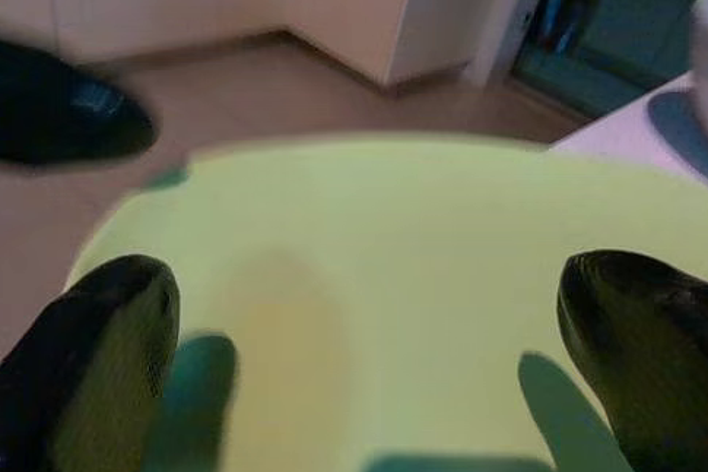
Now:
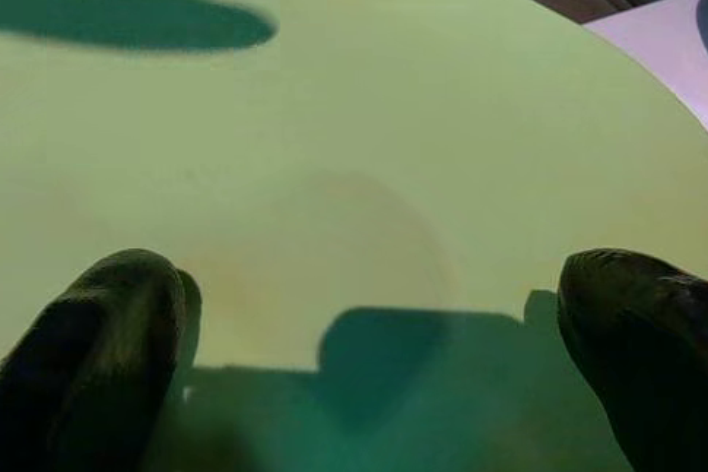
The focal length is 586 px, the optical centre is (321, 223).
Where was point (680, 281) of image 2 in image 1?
on the gripper
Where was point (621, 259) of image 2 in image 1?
on the gripper
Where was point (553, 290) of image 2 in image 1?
hidden
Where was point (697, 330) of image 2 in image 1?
on the gripper
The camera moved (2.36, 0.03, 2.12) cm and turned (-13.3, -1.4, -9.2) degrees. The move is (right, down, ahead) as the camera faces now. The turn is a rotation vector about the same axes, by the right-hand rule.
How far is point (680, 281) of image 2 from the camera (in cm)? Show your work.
In image 1: it moves with the camera, so can't triangulate
Depth ≈ 7.7 cm
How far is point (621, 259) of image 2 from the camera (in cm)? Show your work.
In image 1: it moves with the camera, so can't triangulate
Depth ≈ 9.1 cm
